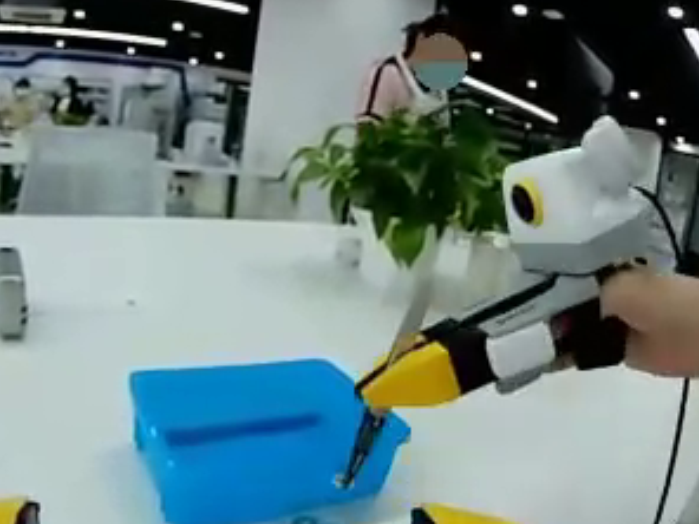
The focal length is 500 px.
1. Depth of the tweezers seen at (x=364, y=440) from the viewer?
25.4 cm
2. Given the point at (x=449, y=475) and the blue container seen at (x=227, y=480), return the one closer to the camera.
the blue container seen at (x=227, y=480)
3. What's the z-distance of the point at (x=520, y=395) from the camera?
54.3 cm
